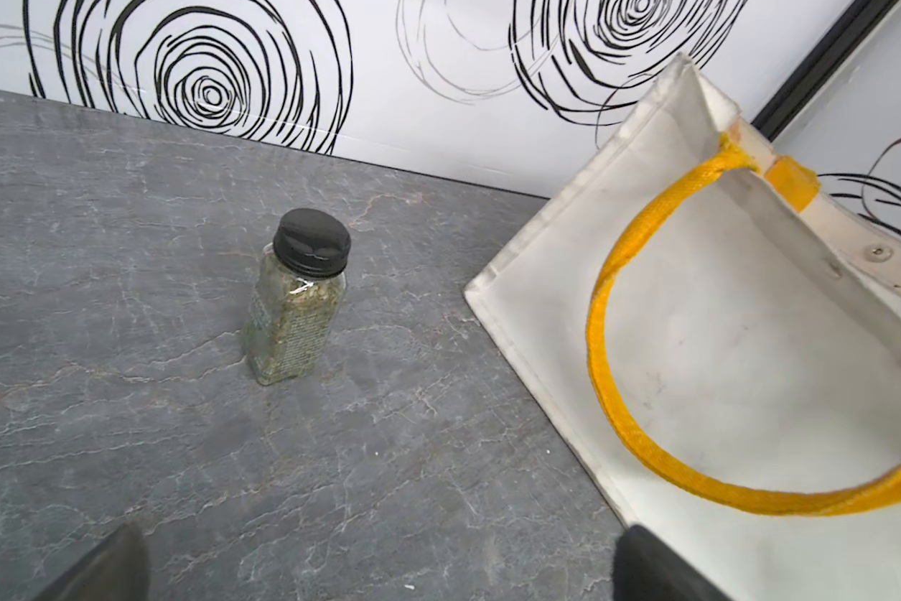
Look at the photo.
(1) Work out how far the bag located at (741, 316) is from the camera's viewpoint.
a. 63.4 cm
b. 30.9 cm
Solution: b. 30.9 cm
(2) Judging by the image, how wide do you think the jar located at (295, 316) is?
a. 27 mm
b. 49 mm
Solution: b. 49 mm
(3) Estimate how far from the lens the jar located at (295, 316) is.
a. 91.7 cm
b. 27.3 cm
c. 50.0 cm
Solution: b. 27.3 cm
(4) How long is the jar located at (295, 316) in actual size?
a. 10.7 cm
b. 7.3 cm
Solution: a. 10.7 cm
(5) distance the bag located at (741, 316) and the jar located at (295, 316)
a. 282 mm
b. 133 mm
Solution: a. 282 mm
